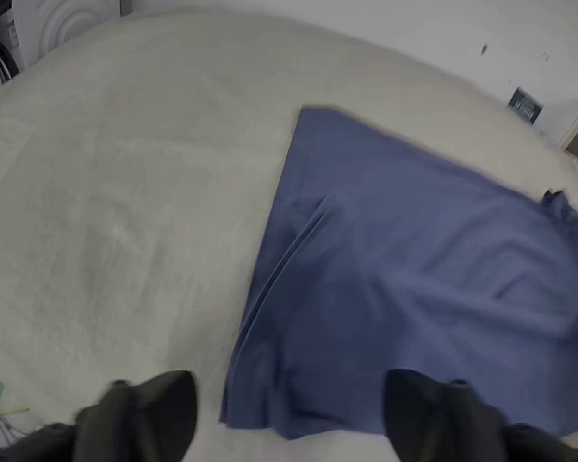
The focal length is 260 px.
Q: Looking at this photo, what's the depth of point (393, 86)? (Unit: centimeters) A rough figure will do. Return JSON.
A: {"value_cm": 43}
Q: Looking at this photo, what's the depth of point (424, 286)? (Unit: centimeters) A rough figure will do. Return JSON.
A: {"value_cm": 18}
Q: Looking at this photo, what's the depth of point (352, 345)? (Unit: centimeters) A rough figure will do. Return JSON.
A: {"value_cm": 15}
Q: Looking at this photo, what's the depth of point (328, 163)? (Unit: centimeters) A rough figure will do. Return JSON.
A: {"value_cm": 25}
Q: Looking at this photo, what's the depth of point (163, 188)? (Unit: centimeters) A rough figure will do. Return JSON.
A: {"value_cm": 20}
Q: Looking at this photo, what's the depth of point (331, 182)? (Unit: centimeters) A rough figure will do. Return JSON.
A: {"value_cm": 23}
